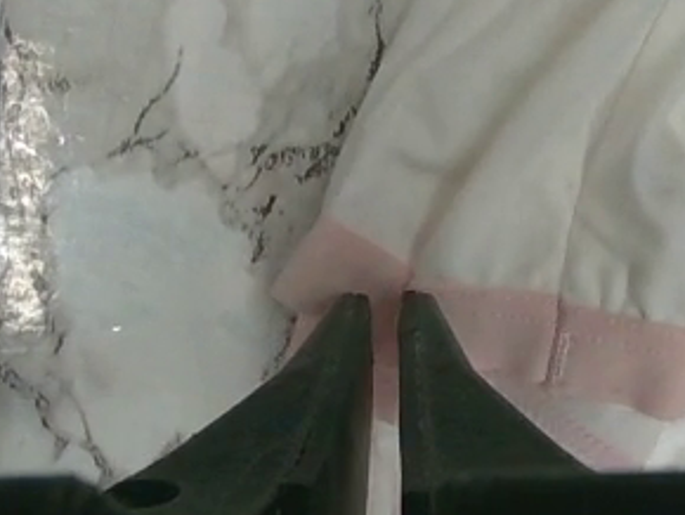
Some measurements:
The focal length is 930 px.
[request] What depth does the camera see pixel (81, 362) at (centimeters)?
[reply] 17.1 cm.
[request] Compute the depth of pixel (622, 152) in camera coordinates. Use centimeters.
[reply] 14.9 cm.
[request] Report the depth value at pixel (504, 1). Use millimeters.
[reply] 150 mm.
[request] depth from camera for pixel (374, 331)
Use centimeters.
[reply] 15.9 cm.
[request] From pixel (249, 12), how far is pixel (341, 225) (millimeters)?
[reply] 39 mm.
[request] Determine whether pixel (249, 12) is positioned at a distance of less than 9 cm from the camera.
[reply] No.
